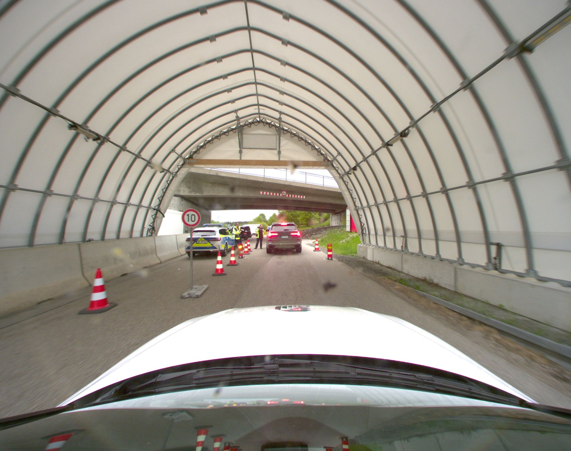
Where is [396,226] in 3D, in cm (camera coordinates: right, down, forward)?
(397, 9, 795)

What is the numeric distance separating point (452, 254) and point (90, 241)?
10902 mm

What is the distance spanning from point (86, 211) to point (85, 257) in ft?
5.37

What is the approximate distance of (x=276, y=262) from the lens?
29.4 ft

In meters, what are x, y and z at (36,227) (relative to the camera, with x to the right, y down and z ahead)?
(-6.12, 0.08, 5.17)

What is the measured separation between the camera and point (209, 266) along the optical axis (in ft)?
26.7

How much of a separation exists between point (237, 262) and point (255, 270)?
5.42ft

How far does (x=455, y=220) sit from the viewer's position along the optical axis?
5.25 m

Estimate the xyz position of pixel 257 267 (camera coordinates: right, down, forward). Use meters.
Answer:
(-1.17, 1.57, 7.85)

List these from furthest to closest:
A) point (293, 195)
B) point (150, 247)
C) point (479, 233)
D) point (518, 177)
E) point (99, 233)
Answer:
point (293, 195)
point (150, 247)
point (99, 233)
point (479, 233)
point (518, 177)

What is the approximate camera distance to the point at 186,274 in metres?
6.77

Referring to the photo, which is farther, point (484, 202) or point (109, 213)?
point (109, 213)

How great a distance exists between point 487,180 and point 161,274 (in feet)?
28.8

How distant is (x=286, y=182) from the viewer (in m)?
22.0

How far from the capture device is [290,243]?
11.3 metres

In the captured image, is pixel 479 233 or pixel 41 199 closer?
pixel 479 233

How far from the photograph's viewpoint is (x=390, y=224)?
827cm

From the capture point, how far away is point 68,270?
17.0 ft

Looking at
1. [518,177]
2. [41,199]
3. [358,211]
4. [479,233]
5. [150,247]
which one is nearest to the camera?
[518,177]

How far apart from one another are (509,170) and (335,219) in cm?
3805

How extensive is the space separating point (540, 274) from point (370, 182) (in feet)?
18.4

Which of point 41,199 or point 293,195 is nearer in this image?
point 41,199

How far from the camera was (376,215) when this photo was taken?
30.1 feet
